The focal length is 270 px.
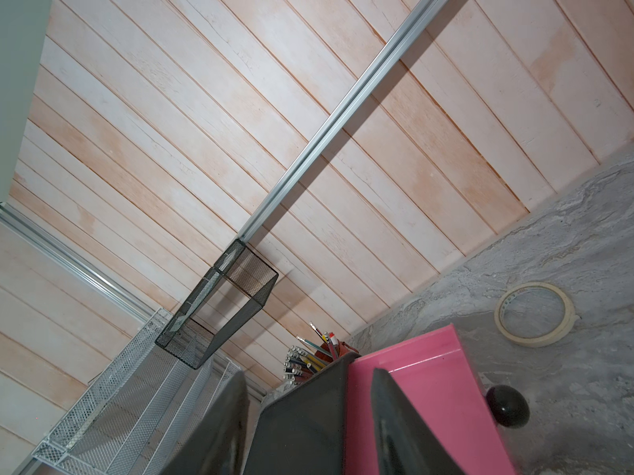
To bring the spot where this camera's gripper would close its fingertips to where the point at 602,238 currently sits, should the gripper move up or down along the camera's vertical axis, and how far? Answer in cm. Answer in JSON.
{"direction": "up", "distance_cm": 4.8}

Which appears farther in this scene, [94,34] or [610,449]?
[94,34]

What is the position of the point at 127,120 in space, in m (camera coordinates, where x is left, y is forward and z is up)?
(0.444, 0.609, 0.255)

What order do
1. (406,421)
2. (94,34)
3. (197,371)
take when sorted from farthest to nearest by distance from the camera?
(197,371)
(94,34)
(406,421)

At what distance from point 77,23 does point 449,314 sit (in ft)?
3.054

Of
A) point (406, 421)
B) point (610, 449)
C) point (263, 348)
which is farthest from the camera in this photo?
point (263, 348)

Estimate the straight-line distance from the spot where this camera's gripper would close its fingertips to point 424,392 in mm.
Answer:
264

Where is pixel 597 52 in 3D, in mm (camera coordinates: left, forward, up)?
(-415, 397, 254)

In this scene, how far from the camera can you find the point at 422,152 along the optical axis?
1.683 feet

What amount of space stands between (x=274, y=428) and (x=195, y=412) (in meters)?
0.485

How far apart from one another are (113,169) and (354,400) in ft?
2.463

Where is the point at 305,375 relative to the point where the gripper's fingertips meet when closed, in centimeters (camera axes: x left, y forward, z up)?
(1.9, 36.2, -17.1)

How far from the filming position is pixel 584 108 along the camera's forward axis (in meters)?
0.429

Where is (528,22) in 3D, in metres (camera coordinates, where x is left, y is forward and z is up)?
(-0.316, 0.398, 0.299)

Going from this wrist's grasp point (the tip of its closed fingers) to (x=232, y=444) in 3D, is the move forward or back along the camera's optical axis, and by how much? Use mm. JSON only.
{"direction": "back", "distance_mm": 19}

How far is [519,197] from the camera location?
50.8cm

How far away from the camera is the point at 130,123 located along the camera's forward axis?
61.2 centimetres

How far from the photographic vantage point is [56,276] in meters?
0.756

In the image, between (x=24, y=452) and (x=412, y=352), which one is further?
(x=24, y=452)

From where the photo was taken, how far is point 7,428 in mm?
553

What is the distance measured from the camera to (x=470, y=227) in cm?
55.4

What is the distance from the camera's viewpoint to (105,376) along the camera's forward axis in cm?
61.3

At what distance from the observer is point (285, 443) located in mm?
339

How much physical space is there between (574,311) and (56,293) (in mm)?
1137

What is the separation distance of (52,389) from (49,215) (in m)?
0.450

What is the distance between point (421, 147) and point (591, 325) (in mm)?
344
